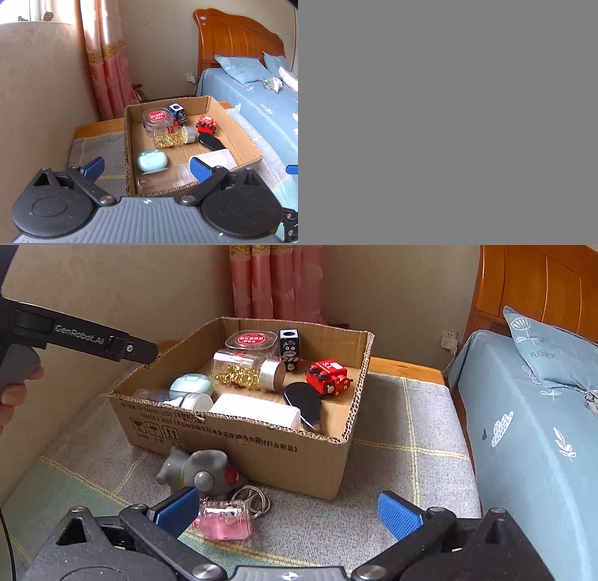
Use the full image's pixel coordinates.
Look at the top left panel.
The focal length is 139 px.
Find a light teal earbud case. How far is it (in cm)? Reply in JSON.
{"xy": [151, 162], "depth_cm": 25.5}
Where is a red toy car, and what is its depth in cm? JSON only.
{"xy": [206, 125], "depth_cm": 32.4}
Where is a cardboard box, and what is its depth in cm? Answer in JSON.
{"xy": [242, 142], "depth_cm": 25.3}
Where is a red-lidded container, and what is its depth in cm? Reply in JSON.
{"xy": [157, 117], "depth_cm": 34.0}
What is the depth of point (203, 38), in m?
1.00
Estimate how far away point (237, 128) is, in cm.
27.0
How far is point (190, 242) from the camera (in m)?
0.03
